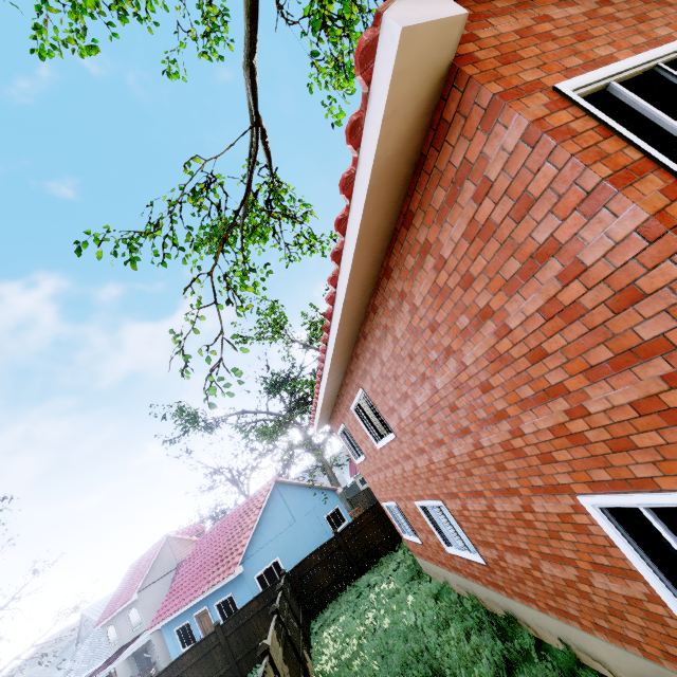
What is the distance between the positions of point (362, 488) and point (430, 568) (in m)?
46.7

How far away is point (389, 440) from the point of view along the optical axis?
326 inches

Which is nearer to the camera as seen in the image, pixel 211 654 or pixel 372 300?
pixel 372 300

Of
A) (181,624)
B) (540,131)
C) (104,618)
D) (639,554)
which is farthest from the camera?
(104,618)

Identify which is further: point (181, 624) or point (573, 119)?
point (181, 624)

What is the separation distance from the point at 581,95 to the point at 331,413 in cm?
1122

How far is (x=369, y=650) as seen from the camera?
31.7 feet

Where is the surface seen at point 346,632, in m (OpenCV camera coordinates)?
(0.28, 10.34, 11.92)

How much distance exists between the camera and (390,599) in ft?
39.3

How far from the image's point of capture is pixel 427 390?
549cm

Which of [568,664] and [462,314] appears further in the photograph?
[568,664]

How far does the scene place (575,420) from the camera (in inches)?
128

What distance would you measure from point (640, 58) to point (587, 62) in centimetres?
53

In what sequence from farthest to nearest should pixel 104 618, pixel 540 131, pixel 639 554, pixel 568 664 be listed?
pixel 104 618
pixel 568 664
pixel 639 554
pixel 540 131

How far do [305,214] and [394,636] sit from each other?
1276cm

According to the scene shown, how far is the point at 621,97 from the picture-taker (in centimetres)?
275

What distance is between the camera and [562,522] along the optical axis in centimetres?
417

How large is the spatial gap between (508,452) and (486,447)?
43 cm

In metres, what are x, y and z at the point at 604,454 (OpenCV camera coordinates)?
(2.49, 1.08, 3.17)

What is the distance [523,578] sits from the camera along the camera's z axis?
5.80 metres

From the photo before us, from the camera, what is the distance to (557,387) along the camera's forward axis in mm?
3254

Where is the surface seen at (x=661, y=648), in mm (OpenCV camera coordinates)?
(3586, 3445, 3756)

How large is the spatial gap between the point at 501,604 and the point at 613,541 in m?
5.14
